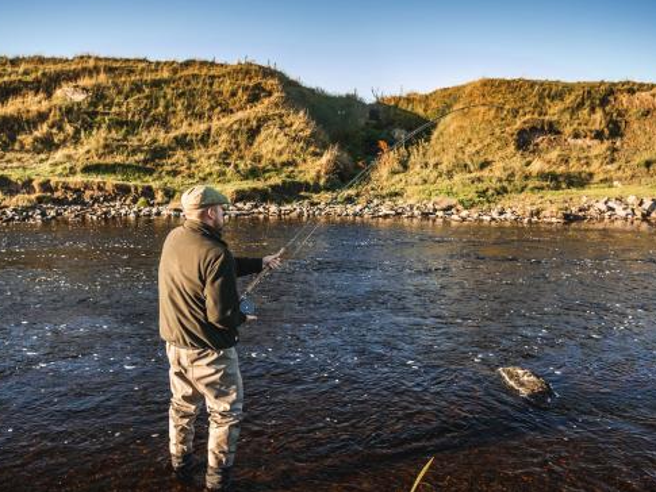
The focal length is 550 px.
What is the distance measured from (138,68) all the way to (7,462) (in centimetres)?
4473

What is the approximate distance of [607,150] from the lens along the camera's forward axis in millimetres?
37372

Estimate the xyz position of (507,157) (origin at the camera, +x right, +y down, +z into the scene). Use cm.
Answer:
(1210, -596, 3707)

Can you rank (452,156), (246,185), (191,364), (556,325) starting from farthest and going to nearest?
(452,156)
(246,185)
(556,325)
(191,364)

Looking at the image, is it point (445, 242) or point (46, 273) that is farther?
point (445, 242)

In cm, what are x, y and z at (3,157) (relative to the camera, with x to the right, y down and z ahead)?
(-1989, -543, 3340)

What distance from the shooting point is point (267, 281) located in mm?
13605

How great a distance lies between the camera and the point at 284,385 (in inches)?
284

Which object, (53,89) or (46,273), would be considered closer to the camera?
(46,273)

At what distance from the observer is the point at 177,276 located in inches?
185

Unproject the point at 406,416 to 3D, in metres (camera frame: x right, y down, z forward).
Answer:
(0.91, 1.99, 6.38)

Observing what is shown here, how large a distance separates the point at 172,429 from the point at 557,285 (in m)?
10.5

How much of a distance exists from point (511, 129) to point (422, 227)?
2015 centimetres

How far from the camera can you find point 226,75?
45011mm

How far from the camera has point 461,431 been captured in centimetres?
605

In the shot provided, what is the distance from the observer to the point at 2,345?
8537 millimetres

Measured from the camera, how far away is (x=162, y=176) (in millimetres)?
32444

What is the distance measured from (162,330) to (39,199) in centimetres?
2687

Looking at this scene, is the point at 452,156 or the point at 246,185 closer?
the point at 246,185

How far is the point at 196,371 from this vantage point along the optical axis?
4.78m

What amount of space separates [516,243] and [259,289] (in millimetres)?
10442

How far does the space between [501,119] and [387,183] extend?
12656mm

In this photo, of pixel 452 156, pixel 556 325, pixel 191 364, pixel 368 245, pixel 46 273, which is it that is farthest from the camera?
pixel 452 156
